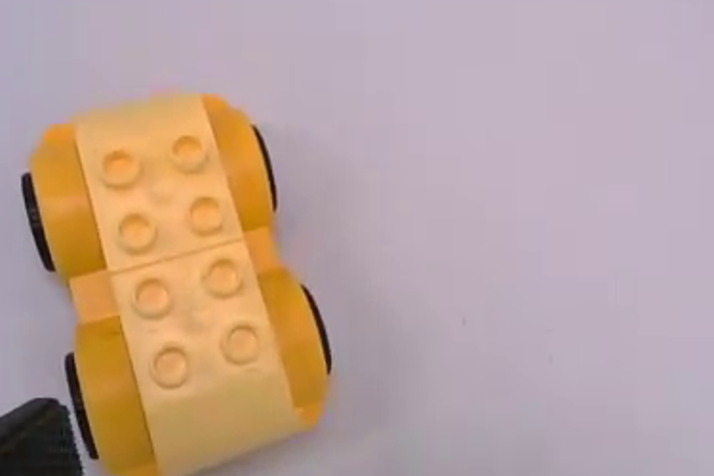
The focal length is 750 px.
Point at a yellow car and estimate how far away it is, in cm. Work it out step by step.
Position in the image: (187, 288)
Edges: (117, 106), (230, 460)
Apparent span = sqrt((230 - 117)^2 + (460 - 106)^2) = 372 px
Real span ≈ 8.9 cm
Distance = focal length * real span / apparent span = 750 * 8.9 / 372 = 17.9 cm
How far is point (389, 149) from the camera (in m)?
0.244
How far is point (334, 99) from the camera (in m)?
0.244
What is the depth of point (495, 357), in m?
0.230
